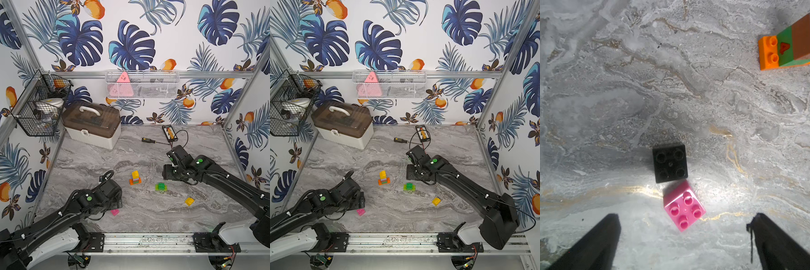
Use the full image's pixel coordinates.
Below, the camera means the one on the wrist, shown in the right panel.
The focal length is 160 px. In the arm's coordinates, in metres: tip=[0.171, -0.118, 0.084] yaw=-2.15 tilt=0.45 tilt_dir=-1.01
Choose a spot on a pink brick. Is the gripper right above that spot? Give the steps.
Pink brick: pixel (684, 206)
Where the gripper would land: (674, 184)
Offset right in the image ~ 0.010 m
Offset up in the image ~ -0.022 m
Image right, in the arm's axes = (cos(yaw), sin(yaw)) = (cos(-2.15), sin(-2.15)) = (-0.547, -0.837)
Image up, in the arm's axes = (-sin(yaw), cos(yaw)) = (0.837, -0.547)
Move = offset right * image right + offset up * image up = 0.010 * (-0.547, -0.837) + (-0.022) * (0.837, -0.547) = (-0.024, 0.004) m
Goal = tip + move = (0.171, -0.118) + (-0.024, 0.004) = (0.147, -0.114) m
Distance to move = sqrt((-0.024)**2 + 0.004**2) = 0.024 m
Lined up (within 0.02 m)? 0.024 >= 0.02, so no
